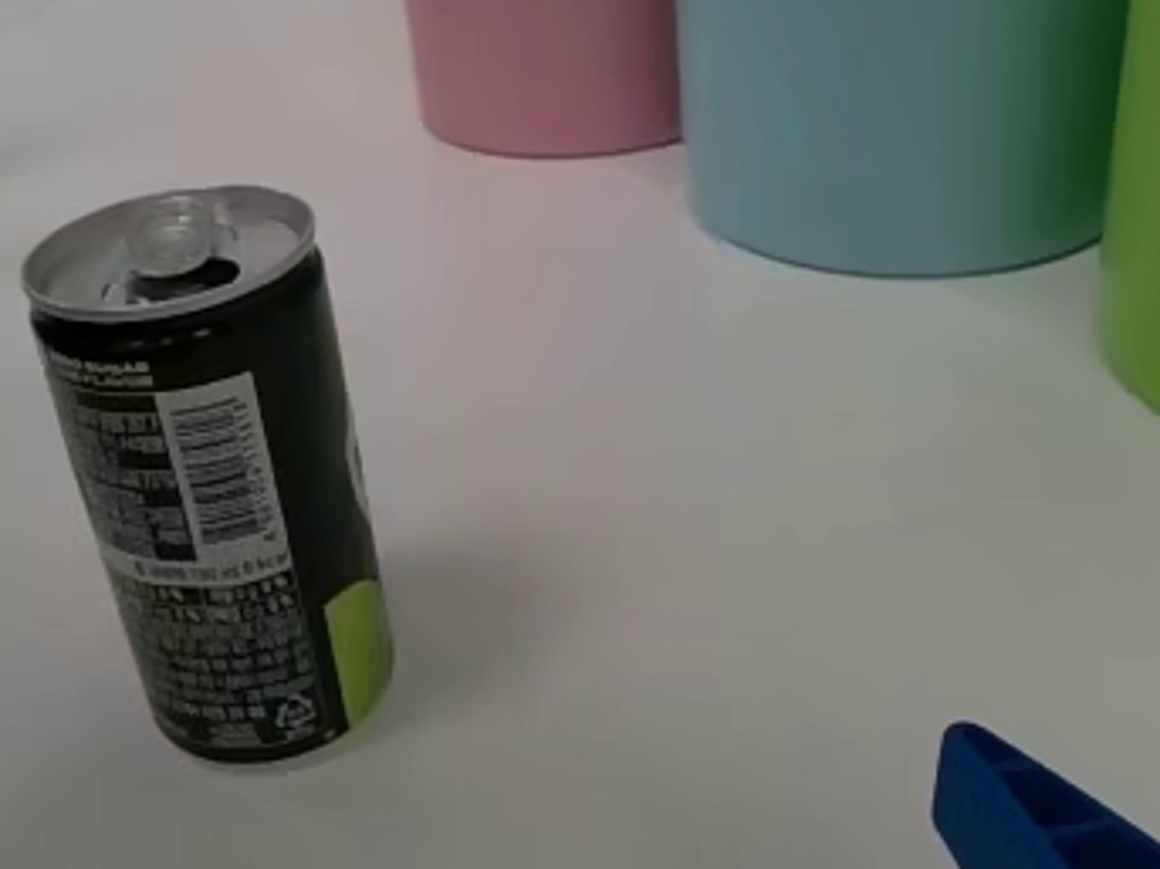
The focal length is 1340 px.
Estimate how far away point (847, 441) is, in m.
0.339
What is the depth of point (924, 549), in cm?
29.7
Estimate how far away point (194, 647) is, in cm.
24.7
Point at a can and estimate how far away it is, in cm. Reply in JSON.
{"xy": [197, 387], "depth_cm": 21.8}
